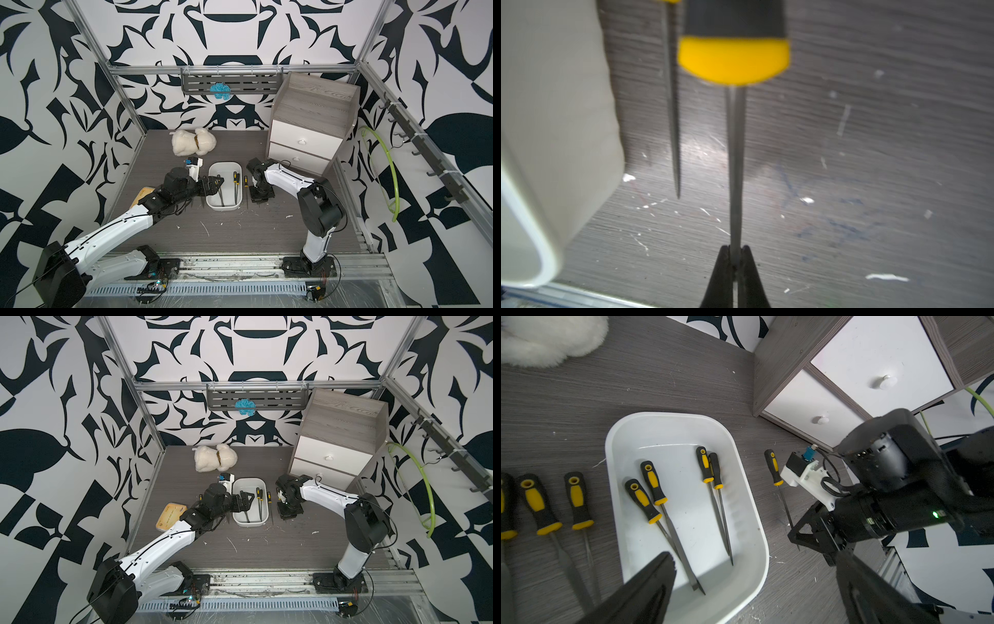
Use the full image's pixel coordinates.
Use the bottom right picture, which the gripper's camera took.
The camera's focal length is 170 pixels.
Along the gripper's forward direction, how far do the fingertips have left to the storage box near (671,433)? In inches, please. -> Approximately 7.7 in.
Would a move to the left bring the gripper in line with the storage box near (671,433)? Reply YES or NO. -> YES.
